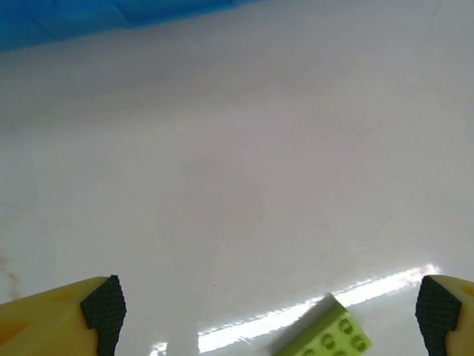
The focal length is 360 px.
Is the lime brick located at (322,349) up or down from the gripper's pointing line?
You'd move down.
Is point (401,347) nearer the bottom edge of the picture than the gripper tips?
Yes.
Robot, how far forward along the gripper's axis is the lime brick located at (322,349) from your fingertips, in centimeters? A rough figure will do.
I'd say 9 cm.
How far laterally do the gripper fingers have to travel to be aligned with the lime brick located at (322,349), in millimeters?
Best guess: 39 mm to the right.
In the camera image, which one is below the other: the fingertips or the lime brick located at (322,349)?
The lime brick located at (322,349) appears below the fingertips in the camera image.
